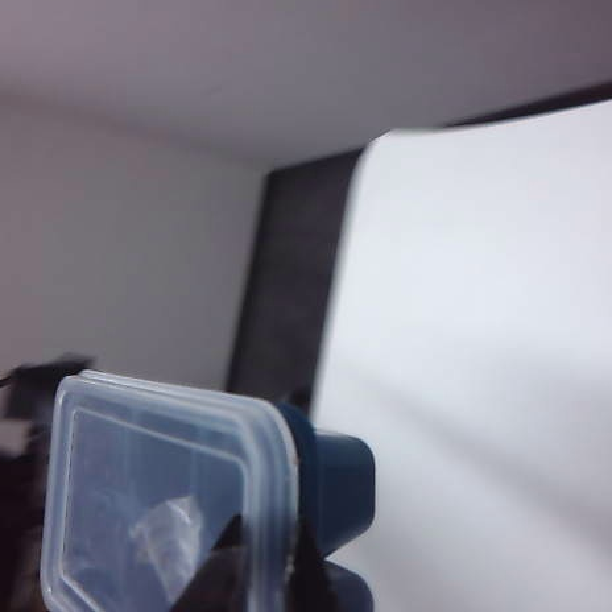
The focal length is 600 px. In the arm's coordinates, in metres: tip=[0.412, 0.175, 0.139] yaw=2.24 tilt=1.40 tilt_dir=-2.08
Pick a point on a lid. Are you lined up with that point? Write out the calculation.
Lid: pixel (156, 463)
Where the gripper would land, going straight down: right of the picture
Error right in the picture ≈ -0.047 m
Error up in the picture ≈ 0.023 m
Picture right, in the arm's axes = (cos(yaw), sin(yaw)) = (cos(2.24), sin(2.24)) = (-0.620, 0.784)
Picture up, in the arm's axes = (-sin(yaw), cos(yaw)) = (-0.784, -0.620)
Move = error right × picture right + error up × picture up = -0.047 × (-0.620, 0.784) + 0.023 × (-0.784, -0.620) = (0.011, -0.051) m
Goal = tip + move = (0.412, 0.175) + (0.011, -0.051) = (0.423, 0.124) m
Distance to move = √(0.011² + (-0.051)²) = 0.052 m
Lined up (within 0.02 m)? 0.052 ≥ 0.02, so no
